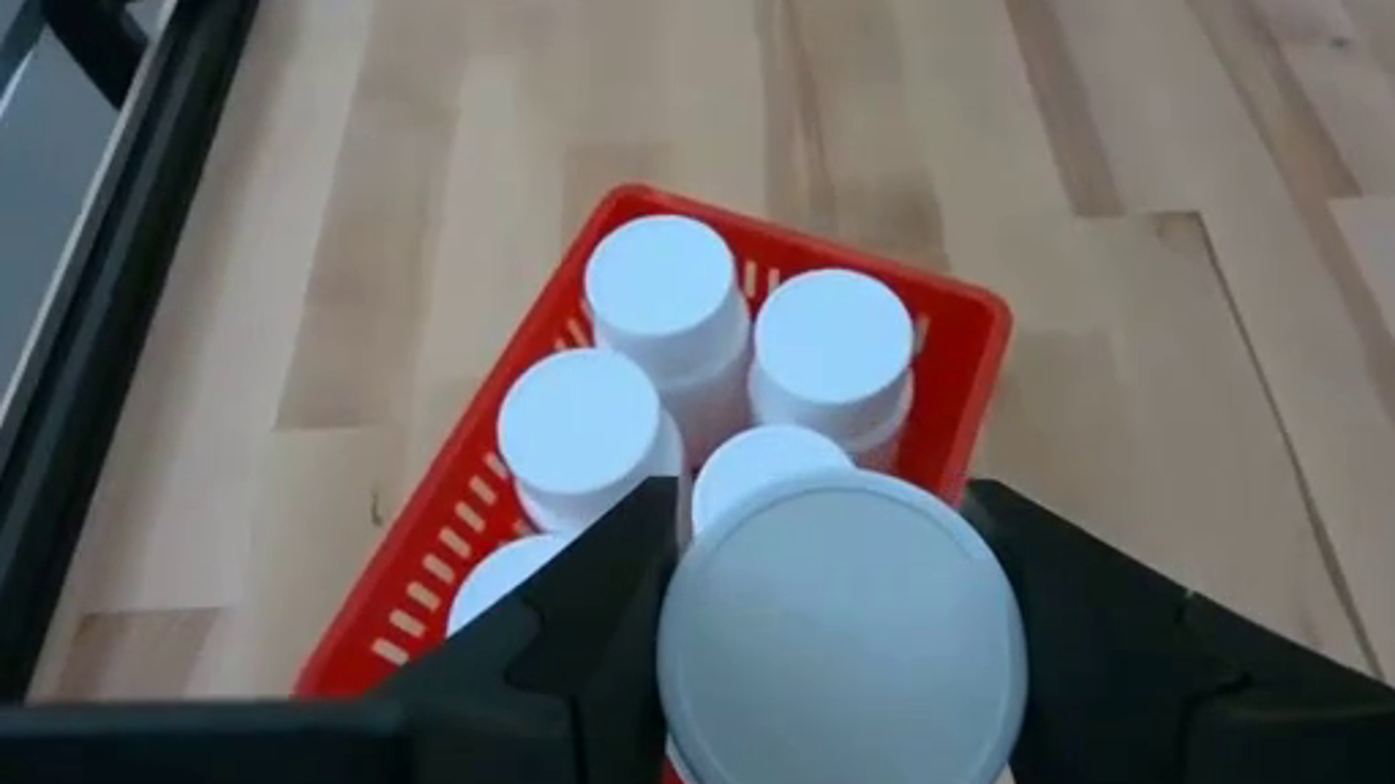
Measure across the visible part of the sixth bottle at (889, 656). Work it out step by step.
True span ≈ 3.4 cm
Edges: (657, 656), (1023, 656)
Span in pixels = 1023 − 657 = 366 px
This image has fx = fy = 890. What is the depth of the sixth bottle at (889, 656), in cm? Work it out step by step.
Distance from the camera = focal length × true span / span in pixels = 890 × 3.4 / 366 = 8.3 cm
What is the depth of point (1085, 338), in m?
0.28
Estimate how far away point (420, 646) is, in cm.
20.0
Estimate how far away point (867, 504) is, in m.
0.09
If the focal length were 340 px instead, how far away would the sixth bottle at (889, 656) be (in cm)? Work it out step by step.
Distance from the camera = focal length × true span / span in pixels = 340 × 3.4 / 366 = 3.2 cm
